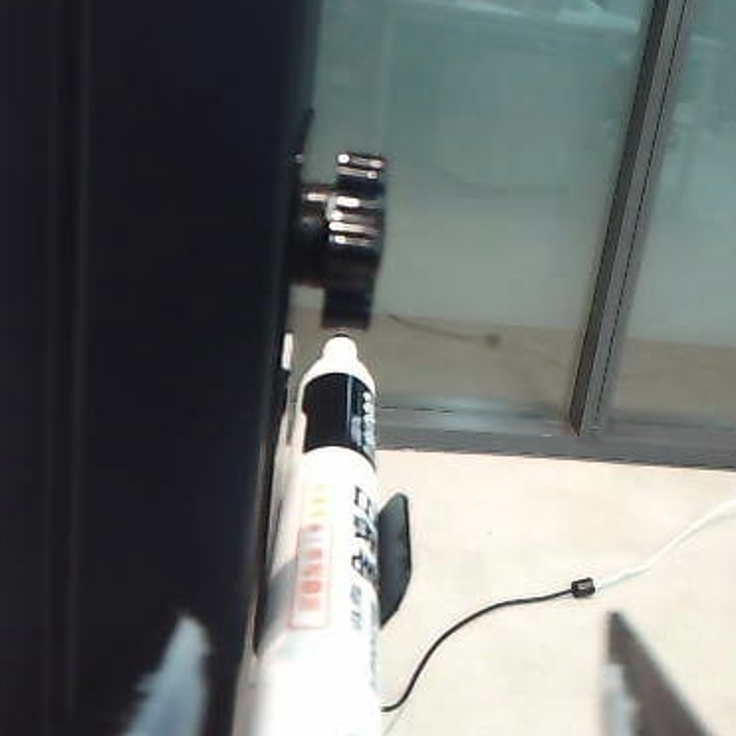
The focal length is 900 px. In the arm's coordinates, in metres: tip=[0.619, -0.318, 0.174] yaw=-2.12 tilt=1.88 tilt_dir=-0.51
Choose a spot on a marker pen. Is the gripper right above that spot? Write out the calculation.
Marker pen: at (328, 578)
Going straight down, the gripper lands at: (389, 718)
Error right in the image ≈ -0.011 m
Error up in the image ≈ 0.019 m
Image right, in the arm's axes = (cos(yaw), sin(yaw)) = (cos(-2.12), sin(-2.12)) = (-0.522, -0.853)
Image up, in the arm's axes = (-sin(yaw), cos(yaw)) = (0.853, -0.522)
Move = error right × image right + error up × image up = -0.011 × (-0.522, -0.853) + 0.019 × (0.853, -0.522) = (0.022, -0.001) m
Target = tip + move = (0.619, -0.318) + (0.022, -0.001) = (0.641, -0.319) m
Length of the move = √(0.022² + (-0.001)²) = 0.022 m
Lined up (within 0.02 m)? 0.022 ≥ 0.02, so no
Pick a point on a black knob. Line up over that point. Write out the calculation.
Black knob: at (340, 227)
Going straight down, the gripper lands at: (389, 718)
Error right in the image ≈ -0.015 m
Error up in the image ≈ 0.018 m
Image right, in the arm's axes = (cos(yaw), sin(yaw)) = (cos(-2.12), sin(-2.12)) = (-0.522, -0.853)
Image up, in the arm's axes = (-sin(yaw), cos(yaw)) = (0.853, -0.522)
Move = error right × image right + error up × image up = -0.015 × (-0.522, -0.853) + 0.018 × (0.853, -0.522) = (0.023, 0.003) m
Target = tip + move = (0.619, -0.318) + (0.023, 0.003) = (0.642, -0.315) m
Length of the move = √(0.023² + 0.003²) = 0.023 m
Lined up already (within 0.02 m)? 0.023 ≥ 0.02, so no
